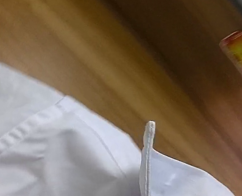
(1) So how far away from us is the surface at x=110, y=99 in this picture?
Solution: 27.4cm
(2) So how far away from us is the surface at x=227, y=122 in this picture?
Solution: 38.7cm
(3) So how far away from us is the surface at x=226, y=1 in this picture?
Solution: 30.2cm
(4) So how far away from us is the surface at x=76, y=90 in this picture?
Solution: 25.1cm
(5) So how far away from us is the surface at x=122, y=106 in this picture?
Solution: 27.9cm
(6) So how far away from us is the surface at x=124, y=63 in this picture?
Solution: 31.2cm
